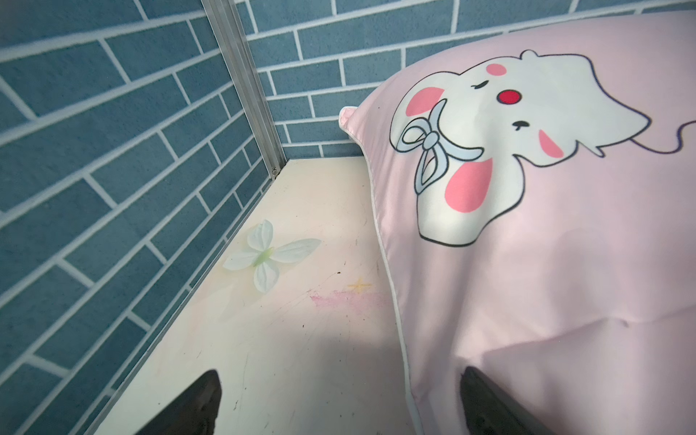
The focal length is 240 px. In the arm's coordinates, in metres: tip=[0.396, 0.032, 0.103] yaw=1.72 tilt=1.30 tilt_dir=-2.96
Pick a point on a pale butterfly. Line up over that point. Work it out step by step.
Pale butterfly: at (259, 256)
Spot straight below the gripper: (365, 431)
Error right in the picture ≈ -0.122 m
Error up in the picture ≈ 0.172 m
Picture right, in the arm's axes = (cos(yaw), sin(yaw)) = (cos(1.72), sin(1.72)) = (-0.149, 0.989)
Picture up, in the arm's axes = (-sin(yaw), cos(yaw)) = (-0.989, -0.149)
Move = error right × picture right + error up × picture up = -0.122 × (-0.149, 0.989) + 0.172 × (-0.989, -0.149) = (-0.152, -0.146) m
Goal = tip + move = (0.396, 0.032) + (-0.152, -0.146) = (0.244, -0.114) m
Distance to move = √((-0.152)² + (-0.146)²) = 0.211 m
Lined up already (within 0.02 m)? 0.211 ≥ 0.02, so no
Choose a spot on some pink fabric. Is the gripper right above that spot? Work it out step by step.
Pink fabric: at (545, 289)
Spot straight below the gripper: (365, 431)
Error right in the picture ≈ 0.076 m
Error up in the picture ≈ 0.015 m
Picture right, in the arm's axes = (cos(yaw), sin(yaw)) = (cos(1.72), sin(1.72)) = (-0.149, 0.989)
Picture up, in the arm's axes = (-sin(yaw), cos(yaw)) = (-0.989, -0.149)
Move = error right × picture right + error up × picture up = 0.076 × (-0.149, 0.989) + 0.015 × (-0.989, -0.149) = (-0.026, 0.073) m
Goal = tip + move = (0.396, 0.032) + (-0.026, 0.073) = (0.370, 0.105) m
Distance to move = √((-0.026)² + 0.073²) = 0.077 m
Lined up (within 0.02 m)? 0.077 ≥ 0.02, so no
